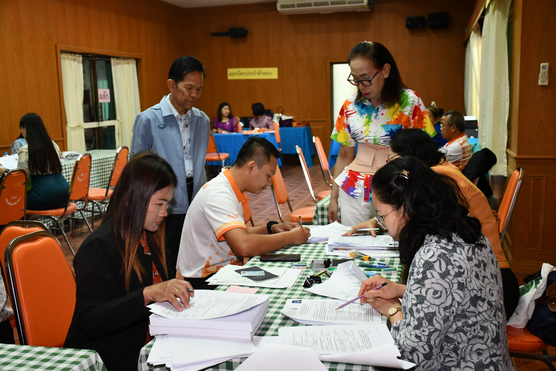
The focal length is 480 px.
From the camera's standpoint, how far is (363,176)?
2.53 metres

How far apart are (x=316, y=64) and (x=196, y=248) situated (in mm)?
8651

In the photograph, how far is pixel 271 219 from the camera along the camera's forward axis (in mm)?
5727

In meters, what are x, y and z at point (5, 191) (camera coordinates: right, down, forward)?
(-2.03, 0.05, 3.58)

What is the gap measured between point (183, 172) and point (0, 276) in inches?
51.0

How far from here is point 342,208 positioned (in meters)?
2.63

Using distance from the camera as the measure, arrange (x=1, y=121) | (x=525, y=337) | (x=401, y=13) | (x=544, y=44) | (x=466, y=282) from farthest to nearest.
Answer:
(x=401, y=13), (x=1, y=121), (x=544, y=44), (x=525, y=337), (x=466, y=282)

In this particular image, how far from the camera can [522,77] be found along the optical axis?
373 cm

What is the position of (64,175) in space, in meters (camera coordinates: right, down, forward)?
(-2.42, -0.12, 5.44)

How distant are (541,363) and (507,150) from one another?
2.38 metres

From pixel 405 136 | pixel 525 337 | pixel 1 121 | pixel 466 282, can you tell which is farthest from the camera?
pixel 1 121

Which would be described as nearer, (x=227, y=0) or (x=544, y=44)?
(x=544, y=44)

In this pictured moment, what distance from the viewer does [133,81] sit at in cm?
883

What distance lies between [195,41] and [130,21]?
224cm

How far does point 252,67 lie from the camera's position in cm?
1060

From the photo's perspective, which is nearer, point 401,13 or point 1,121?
point 1,121

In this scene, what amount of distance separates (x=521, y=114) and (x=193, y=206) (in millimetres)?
2903

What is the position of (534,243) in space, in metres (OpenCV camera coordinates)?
(2.07, 0.47, 3.88)

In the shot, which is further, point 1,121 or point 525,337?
point 1,121

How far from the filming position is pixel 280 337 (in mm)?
1226

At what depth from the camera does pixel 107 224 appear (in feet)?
4.90

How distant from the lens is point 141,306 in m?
1.37

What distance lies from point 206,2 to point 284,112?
282 centimetres
